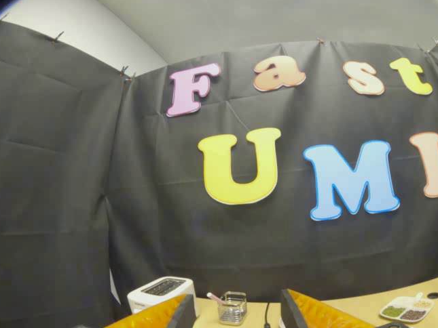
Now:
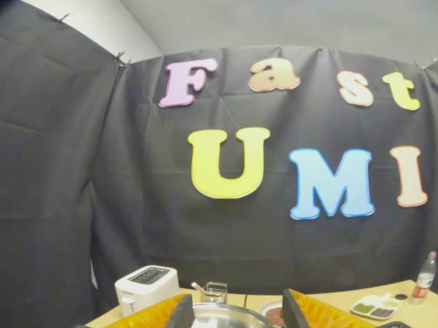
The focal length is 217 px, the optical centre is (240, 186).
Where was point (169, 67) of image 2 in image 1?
[173, 76]
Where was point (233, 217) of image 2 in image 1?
[251, 222]
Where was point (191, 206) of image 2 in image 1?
[206, 214]
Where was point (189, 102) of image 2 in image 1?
[196, 109]
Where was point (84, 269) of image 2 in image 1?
[103, 282]
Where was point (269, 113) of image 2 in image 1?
[279, 112]
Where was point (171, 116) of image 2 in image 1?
[180, 125]
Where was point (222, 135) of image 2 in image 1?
[232, 139]
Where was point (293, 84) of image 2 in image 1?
[298, 80]
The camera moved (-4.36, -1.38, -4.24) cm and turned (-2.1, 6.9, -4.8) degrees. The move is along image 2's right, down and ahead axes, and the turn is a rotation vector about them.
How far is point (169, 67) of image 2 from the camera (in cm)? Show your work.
Same point in image 1: (173, 76)
Lens distortion: too large to triangulate
Depth ≈ 108.0 cm
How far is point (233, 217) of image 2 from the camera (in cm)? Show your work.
Same point in image 1: (251, 222)
Lens distortion: too large to triangulate
Depth ≈ 90.1 cm
